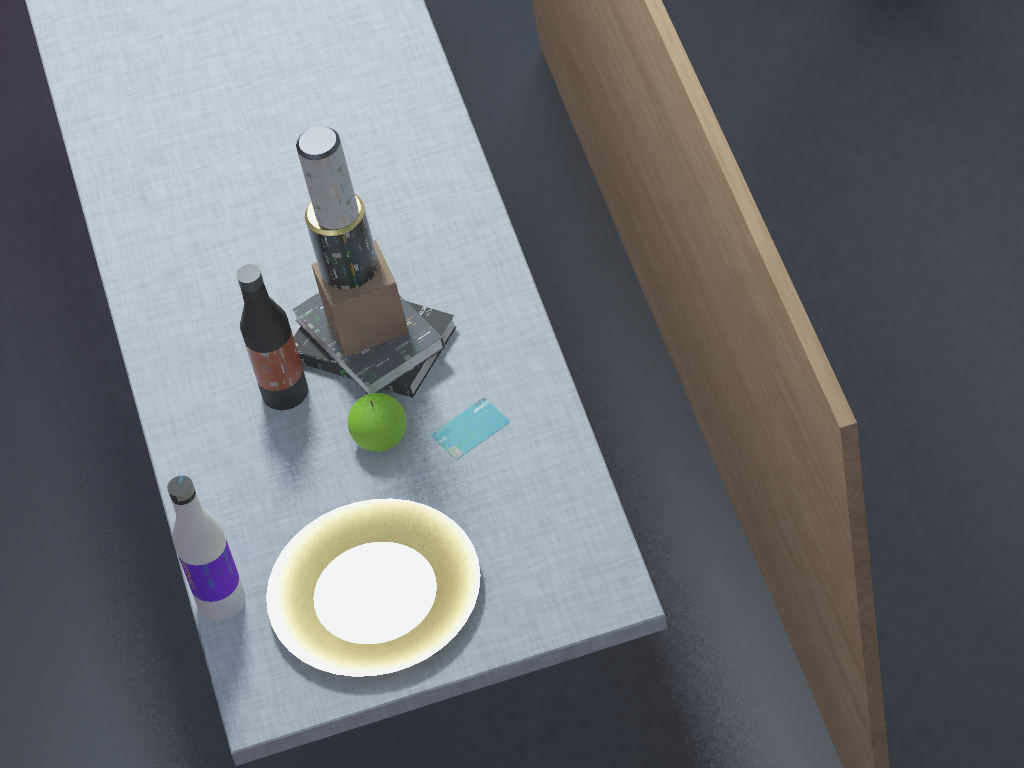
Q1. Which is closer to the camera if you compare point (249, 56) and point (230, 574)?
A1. point (230, 574)

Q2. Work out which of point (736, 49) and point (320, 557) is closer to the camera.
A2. point (320, 557)

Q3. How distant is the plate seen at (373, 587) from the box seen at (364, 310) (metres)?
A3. 0.36

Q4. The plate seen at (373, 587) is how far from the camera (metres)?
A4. 3.94

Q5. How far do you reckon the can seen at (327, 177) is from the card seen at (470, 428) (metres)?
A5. 0.39

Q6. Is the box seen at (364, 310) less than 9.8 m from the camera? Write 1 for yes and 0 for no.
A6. 1

